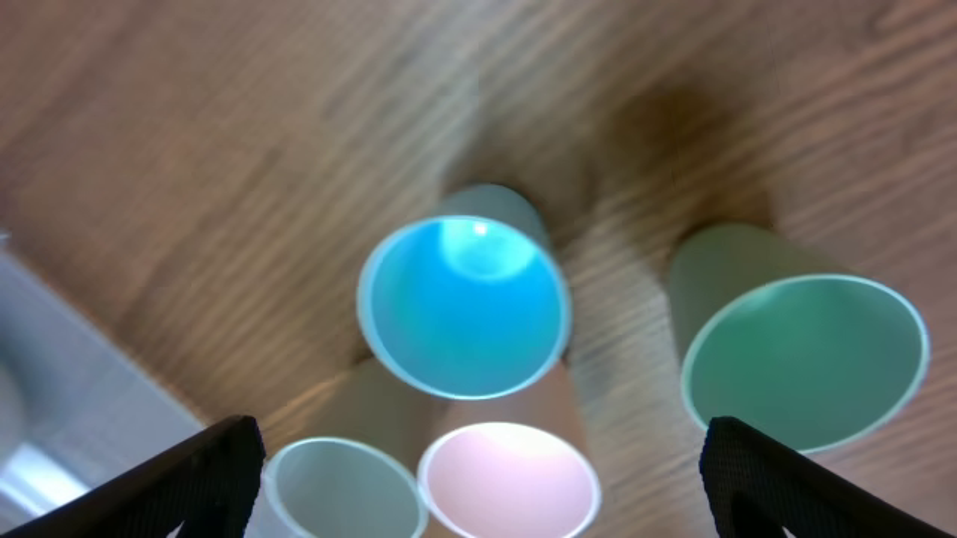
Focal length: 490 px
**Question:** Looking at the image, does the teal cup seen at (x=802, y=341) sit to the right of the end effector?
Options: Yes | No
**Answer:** Yes

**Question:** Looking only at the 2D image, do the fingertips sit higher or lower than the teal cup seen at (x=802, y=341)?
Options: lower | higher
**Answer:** lower

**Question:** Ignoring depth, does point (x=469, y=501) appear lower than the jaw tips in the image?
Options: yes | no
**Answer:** yes

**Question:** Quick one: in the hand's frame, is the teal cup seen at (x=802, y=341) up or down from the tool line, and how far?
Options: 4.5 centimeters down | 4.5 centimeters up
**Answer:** 4.5 centimeters down

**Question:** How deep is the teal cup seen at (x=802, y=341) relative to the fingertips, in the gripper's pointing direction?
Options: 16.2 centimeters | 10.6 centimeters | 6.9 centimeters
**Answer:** 10.6 centimeters

